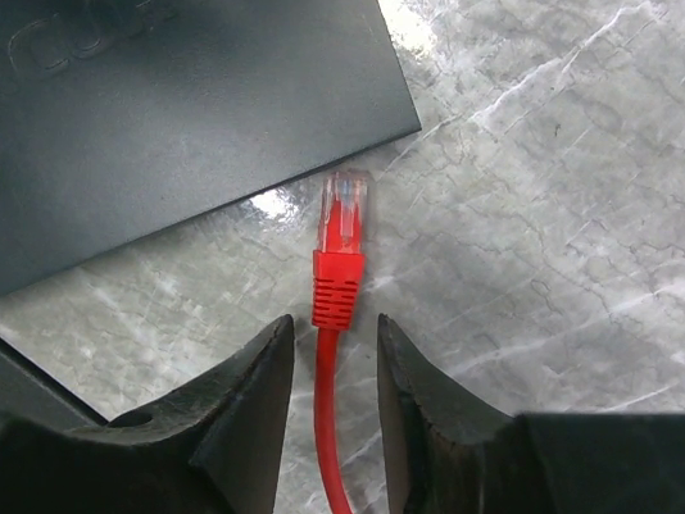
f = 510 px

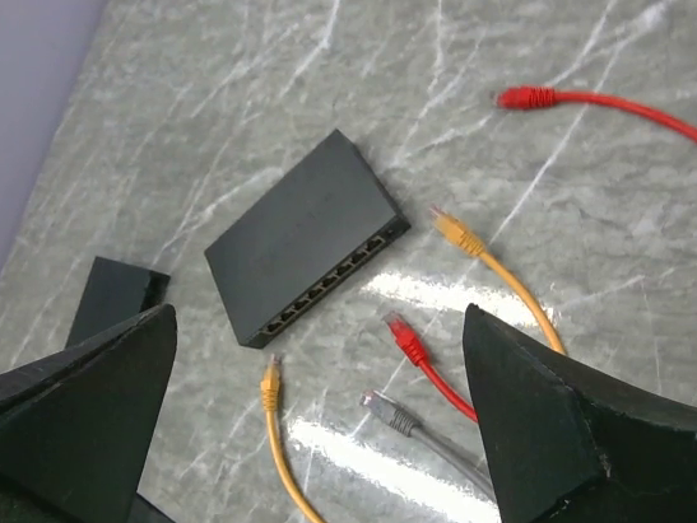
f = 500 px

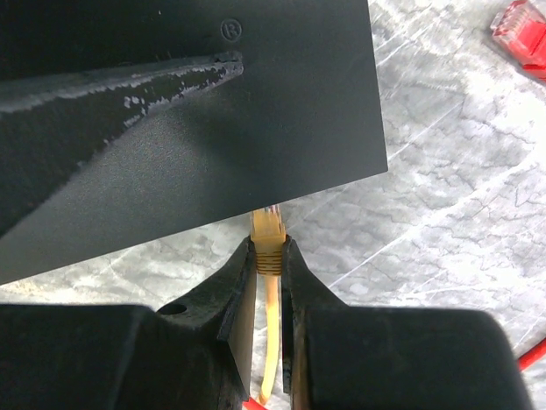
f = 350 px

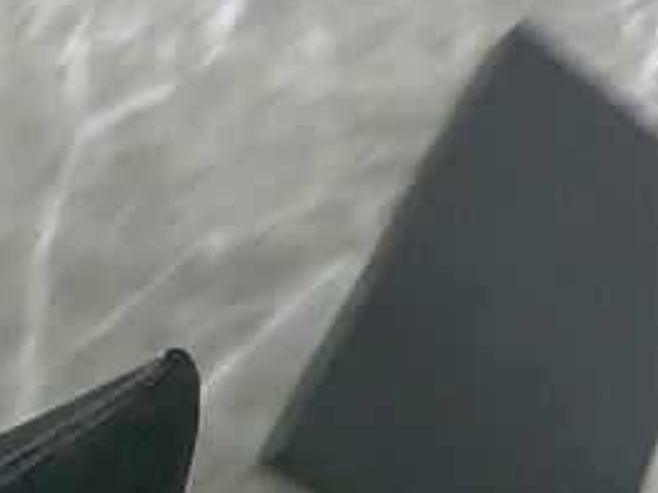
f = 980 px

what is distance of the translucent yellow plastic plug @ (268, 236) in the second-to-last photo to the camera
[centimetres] 13.5 cm
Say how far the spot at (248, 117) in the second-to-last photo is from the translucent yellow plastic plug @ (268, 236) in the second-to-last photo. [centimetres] 5.2 cm
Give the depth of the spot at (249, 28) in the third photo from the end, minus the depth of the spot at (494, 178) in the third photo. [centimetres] 38.7 cm
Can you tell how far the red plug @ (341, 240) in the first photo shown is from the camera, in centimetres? 14.2 cm
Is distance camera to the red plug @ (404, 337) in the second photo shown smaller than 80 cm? yes
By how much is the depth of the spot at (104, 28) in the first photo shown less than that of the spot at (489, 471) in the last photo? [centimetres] 13.7 cm
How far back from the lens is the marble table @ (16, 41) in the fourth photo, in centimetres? 27.7 cm
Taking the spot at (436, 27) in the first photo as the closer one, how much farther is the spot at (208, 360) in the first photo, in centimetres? 2.7 cm
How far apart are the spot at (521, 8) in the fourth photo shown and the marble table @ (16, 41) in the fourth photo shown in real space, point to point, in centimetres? 16.6 cm
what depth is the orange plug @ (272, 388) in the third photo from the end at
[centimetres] 37.6 cm
